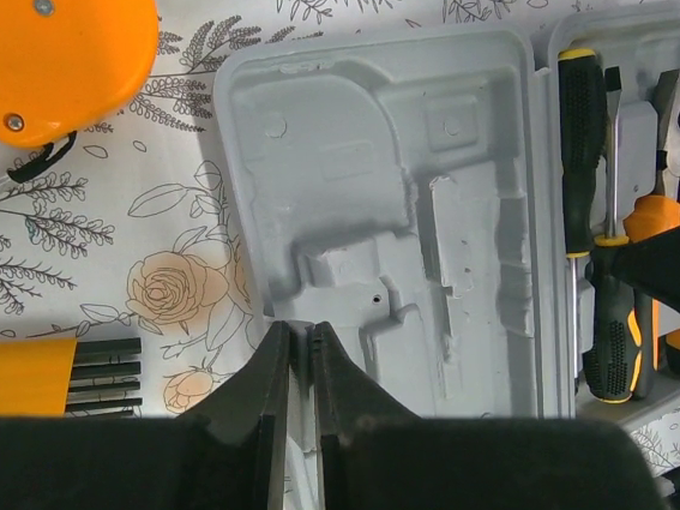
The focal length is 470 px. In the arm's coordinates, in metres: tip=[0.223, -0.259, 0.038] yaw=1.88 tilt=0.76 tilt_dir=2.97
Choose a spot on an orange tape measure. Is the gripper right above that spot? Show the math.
Orange tape measure: pixel (41, 46)
Going straight down, the gripper lands at: (275, 311)
Offset right in the picture ≈ -0.066 m
Offset up in the picture ≈ 0.082 m
Picture right, in the arm's axes = (cos(yaw), sin(yaw)) = (cos(1.88), sin(1.88)) = (-0.304, 0.953)
Picture up, in the arm's axes = (-sin(yaw), cos(yaw)) = (-0.953, -0.304)
Move = offset right * picture right + offset up * picture up = -0.066 * (-0.304, 0.953) + 0.082 * (-0.953, -0.304) = (-0.058, -0.088) m
Target = tip + move = (0.223, -0.259) + (-0.058, -0.088) = (0.165, -0.347) m
Distance to move = sqrt((-0.058)^2 + (-0.088)^2) = 0.105 m
Lined up (within 0.02 m)? 0.105 >= 0.02, so no
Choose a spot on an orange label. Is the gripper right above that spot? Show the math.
Orange label: pixel (29, 377)
Going straight down, the gripper lands at: (275, 311)
Offset right in the picture ≈ -0.080 m
Offset up in the picture ≈ -0.012 m
Picture right, in the arm's axes = (cos(yaw), sin(yaw)) = (cos(1.88), sin(1.88)) = (-0.304, 0.953)
Picture up, in the arm's axes = (-sin(yaw), cos(yaw)) = (-0.953, -0.304)
Move = offset right * picture right + offset up * picture up = -0.080 * (-0.304, 0.953) + (-0.012) * (-0.953, -0.304) = (0.036, -0.073) m
Target = tip + move = (0.223, -0.259) + (0.036, -0.073) = (0.259, -0.332) m
Distance to move = sqrt(0.036^2 + (-0.073)^2) = 0.081 m
Lined up (within 0.02 m)? 0.081 >= 0.02, so no
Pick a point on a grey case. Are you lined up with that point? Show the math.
Grey case: pixel (395, 220)
Going straight down, the gripper lands at: (275, 311)
Offset right in the picture ≈ 0.052 m
Offset up in the picture ≈ 0.031 m
Picture right, in the arm's axes = (cos(yaw), sin(yaw)) = (cos(1.88), sin(1.88)) = (-0.304, 0.953)
Picture up, in the arm's axes = (-sin(yaw), cos(yaw)) = (-0.953, -0.304)
Move = offset right * picture right + offset up * picture up = 0.052 * (-0.304, 0.953) + 0.031 * (-0.953, -0.304) = (-0.045, 0.040) m
Target = tip + move = (0.223, -0.259) + (-0.045, 0.040) = (0.178, -0.219) m
Distance to move = sqrt((-0.045)^2 + 0.040^2) = 0.060 m
Lined up (within 0.02 m)? 0.060 >= 0.02, so no
